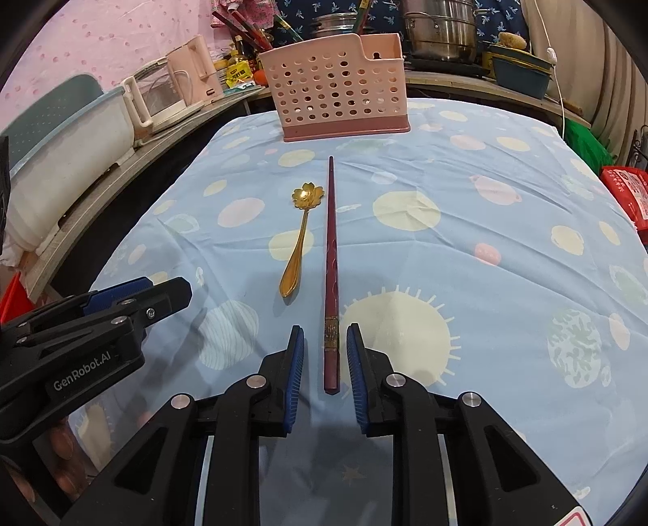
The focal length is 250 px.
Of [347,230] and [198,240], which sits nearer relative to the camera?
[347,230]

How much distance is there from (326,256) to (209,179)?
0.24 m

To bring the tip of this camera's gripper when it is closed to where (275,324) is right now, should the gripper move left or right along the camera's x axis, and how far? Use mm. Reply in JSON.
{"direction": "left", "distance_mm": 30}

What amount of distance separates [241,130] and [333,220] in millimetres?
405

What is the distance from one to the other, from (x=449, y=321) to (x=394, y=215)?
93mm

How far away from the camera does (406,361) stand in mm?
114

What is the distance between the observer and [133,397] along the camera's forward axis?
0.12m

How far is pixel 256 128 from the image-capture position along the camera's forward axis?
0.43 meters

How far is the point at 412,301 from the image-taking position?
0.441 ft

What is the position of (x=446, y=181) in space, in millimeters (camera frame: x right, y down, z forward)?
(109, -82, 199)

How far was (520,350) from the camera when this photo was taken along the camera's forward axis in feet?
0.33

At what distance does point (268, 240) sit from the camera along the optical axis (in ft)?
0.63

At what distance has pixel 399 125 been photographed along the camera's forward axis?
0.29 m

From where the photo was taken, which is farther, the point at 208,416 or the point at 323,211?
the point at 323,211

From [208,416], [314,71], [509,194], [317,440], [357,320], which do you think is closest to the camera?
[208,416]

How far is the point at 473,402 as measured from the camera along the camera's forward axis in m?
0.06

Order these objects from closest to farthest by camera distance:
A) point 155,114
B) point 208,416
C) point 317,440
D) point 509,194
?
point 208,416 → point 317,440 → point 509,194 → point 155,114

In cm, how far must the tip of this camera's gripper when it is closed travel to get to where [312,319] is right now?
1.7

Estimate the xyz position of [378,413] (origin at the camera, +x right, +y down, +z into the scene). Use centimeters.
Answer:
(1.6, 4.3, 6.7)

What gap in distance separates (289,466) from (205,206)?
261 millimetres

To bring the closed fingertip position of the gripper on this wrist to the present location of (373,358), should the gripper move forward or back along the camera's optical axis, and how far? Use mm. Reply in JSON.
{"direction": "back", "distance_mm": 36}

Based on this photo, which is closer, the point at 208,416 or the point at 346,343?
the point at 208,416

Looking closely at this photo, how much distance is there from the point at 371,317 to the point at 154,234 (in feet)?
0.87

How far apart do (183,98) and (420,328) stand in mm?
846

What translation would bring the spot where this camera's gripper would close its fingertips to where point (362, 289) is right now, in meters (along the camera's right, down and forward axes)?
(0.020, -0.026, 0.017)

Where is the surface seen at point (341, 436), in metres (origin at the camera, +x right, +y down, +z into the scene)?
(0.007, 0.075, 0.097)

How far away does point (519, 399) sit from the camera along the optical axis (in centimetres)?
8.4
